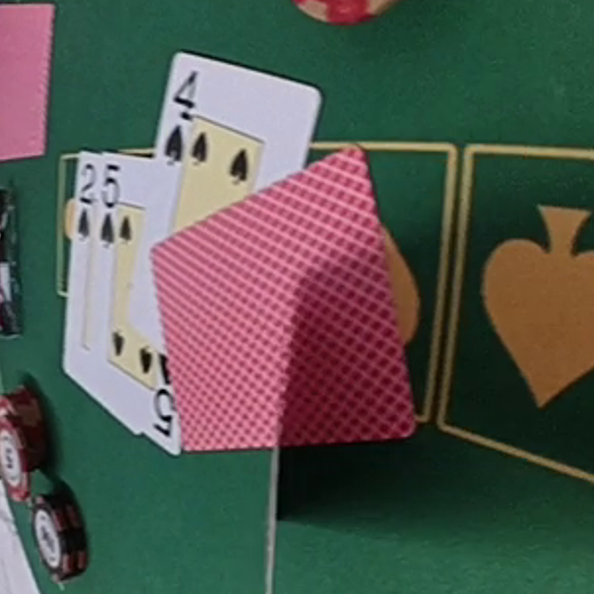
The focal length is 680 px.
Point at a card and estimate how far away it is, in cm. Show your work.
Pixel: (238, 126)
Edge pixels: (216, 210), (250, 69)
Size in pixels = √((250 − 216)² + (210 − 69)²) = 145 px
Real size ≈ 3.9 cm
Distance from the camera = focal length × real size ÷ size in pixels = 680 × 3.9 ÷ 145 = 18.3 cm
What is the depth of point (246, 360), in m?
0.18
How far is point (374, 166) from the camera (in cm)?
13.7
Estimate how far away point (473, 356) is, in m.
0.12
